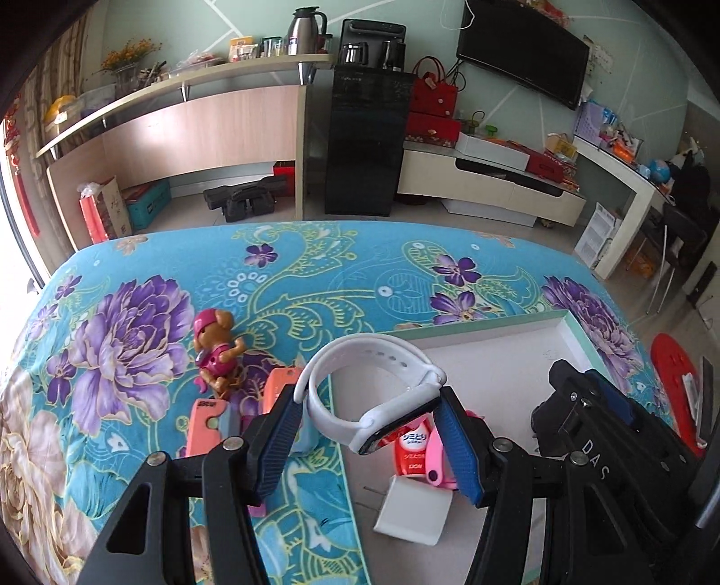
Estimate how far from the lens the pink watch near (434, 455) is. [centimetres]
16.2 centimetres

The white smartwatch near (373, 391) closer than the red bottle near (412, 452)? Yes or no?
no

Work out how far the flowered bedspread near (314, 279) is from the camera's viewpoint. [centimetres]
29.9 centimetres

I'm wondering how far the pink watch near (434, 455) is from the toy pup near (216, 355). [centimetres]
18.4 centimetres

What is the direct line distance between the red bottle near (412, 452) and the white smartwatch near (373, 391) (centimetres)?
6.5 centimetres

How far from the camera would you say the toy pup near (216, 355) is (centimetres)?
20.4 centimetres

